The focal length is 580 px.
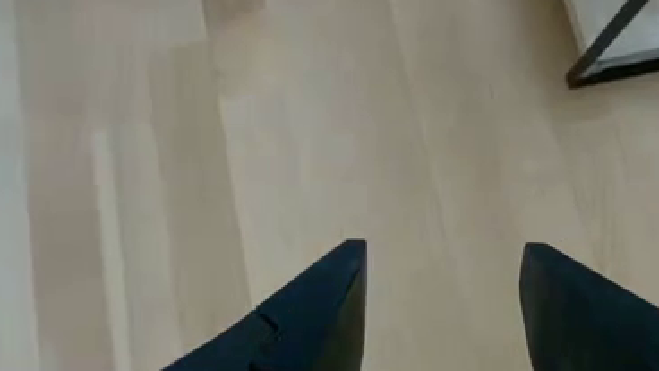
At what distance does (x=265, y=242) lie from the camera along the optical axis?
1.349 feet

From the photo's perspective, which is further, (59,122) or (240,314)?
(59,122)

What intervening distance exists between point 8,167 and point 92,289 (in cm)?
11.1

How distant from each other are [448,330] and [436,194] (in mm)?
94

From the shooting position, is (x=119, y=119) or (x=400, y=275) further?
(x=119, y=119)

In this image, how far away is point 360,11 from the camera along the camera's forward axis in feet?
1.464

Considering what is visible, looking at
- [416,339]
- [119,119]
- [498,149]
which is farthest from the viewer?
[119,119]

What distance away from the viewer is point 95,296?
0.412 meters

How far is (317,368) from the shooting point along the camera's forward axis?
0.068 meters

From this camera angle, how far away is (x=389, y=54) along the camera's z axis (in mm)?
436

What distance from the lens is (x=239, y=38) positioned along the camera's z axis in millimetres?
449

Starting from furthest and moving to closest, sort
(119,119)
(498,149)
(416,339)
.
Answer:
(119,119) → (498,149) → (416,339)

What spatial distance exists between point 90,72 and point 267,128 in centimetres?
14.1

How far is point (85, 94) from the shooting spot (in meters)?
0.448

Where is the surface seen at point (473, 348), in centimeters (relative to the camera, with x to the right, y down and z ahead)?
(9.7, 10.9, 38.3)

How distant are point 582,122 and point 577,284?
0.370 m

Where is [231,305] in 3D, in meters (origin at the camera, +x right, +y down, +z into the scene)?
(-0.064, 0.081, 0.403)

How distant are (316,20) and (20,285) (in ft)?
0.917

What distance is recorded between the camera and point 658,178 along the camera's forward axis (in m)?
0.398

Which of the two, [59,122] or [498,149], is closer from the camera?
[498,149]

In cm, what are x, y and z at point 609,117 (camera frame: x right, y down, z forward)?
(20.9, -5.1, 41.1)

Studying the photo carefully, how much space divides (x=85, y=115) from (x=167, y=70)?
0.220 feet

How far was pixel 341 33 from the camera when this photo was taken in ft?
1.455
